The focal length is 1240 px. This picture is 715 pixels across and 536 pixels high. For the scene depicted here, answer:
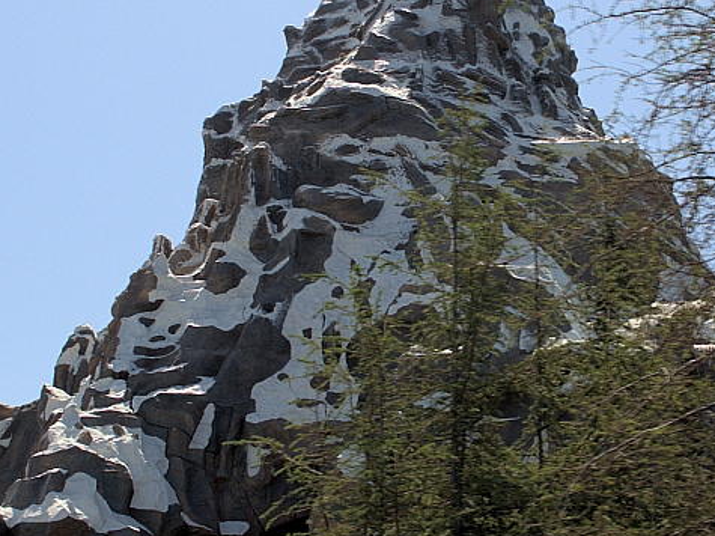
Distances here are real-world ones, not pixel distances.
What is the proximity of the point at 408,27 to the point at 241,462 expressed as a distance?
474 inches

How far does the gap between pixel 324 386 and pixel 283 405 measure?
1481 cm

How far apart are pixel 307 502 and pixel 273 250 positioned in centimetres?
1822

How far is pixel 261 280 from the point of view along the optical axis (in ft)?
81.7

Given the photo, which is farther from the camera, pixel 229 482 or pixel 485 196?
pixel 229 482

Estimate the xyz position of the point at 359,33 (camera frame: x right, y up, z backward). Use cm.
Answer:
(5, 579, -3057)

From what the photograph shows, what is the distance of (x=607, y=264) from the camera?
569 centimetres

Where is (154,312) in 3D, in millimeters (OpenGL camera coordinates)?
(-4008, -873, -25110)

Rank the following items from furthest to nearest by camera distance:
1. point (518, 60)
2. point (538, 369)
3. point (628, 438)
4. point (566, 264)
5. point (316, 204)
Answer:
1. point (518, 60)
2. point (316, 204)
3. point (538, 369)
4. point (566, 264)
5. point (628, 438)

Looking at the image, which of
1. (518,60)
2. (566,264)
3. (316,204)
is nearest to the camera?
(566,264)

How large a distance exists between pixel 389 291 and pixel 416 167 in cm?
386

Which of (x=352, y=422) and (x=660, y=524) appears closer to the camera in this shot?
(x=660, y=524)

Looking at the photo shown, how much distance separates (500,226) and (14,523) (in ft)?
49.2

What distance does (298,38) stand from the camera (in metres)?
32.7

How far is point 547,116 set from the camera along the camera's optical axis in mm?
29154

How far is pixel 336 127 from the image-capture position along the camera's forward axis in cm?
2695

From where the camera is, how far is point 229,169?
27.2m

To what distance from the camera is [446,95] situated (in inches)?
1087

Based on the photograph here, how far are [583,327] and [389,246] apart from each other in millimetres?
17659

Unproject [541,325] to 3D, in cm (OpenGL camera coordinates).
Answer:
(107, -34, -715)

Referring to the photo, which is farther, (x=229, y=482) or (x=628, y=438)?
(x=229, y=482)

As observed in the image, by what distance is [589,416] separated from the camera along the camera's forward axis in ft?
18.0

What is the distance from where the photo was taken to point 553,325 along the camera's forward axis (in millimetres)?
6545
